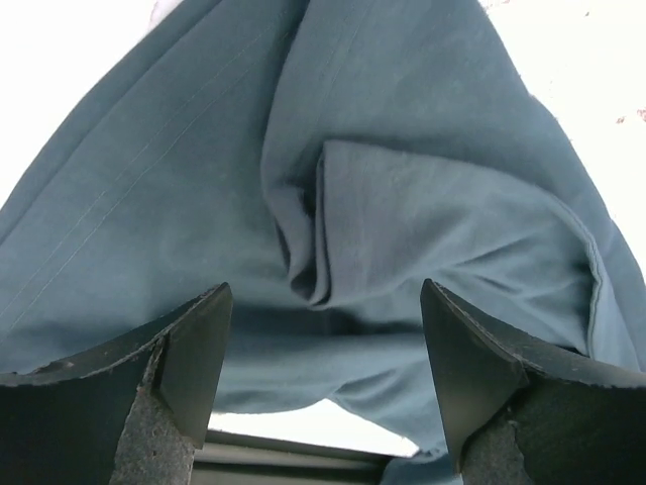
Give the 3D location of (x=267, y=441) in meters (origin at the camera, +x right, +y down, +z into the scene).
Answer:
(-0.040, 0.131, 0.261)

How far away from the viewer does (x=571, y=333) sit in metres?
0.29

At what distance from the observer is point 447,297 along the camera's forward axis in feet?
0.40

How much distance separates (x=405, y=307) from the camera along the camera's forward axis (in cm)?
22.9

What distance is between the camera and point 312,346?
0.20m

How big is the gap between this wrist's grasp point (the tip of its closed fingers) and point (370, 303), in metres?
0.08

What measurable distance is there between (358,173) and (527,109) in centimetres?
10.0

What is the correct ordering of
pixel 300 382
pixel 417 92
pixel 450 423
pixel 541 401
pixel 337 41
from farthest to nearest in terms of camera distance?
pixel 300 382, pixel 417 92, pixel 337 41, pixel 450 423, pixel 541 401

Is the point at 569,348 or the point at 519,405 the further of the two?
the point at 569,348

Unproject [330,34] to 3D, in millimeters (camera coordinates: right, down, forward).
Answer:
(1, -81, 153)

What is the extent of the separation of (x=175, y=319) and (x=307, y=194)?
8.5cm

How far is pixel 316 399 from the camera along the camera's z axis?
9.01 inches

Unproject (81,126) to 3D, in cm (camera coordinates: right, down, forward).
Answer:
(-8.9, -4.2, 14.0)

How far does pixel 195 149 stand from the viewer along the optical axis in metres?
0.16

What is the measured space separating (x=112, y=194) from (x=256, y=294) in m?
0.08

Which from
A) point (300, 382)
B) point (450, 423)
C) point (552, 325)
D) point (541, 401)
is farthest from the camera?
point (552, 325)

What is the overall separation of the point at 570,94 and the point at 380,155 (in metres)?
0.12

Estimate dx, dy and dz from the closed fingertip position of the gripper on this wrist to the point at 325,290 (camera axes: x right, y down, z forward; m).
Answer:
(0.000, 0.000, 0.014)

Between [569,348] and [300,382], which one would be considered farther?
[569,348]

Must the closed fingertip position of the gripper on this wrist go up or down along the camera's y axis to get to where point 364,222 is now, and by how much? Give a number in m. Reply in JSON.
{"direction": "up", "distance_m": 0.028}

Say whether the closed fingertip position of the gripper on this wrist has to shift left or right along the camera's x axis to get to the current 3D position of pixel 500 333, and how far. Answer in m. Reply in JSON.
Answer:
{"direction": "right", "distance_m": 0.043}

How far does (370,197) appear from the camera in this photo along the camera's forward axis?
0.589ft

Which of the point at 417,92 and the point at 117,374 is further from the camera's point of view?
the point at 417,92

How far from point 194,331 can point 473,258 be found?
155 millimetres

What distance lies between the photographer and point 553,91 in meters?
0.20

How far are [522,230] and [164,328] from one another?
0.622 feet

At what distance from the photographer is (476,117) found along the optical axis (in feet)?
0.64
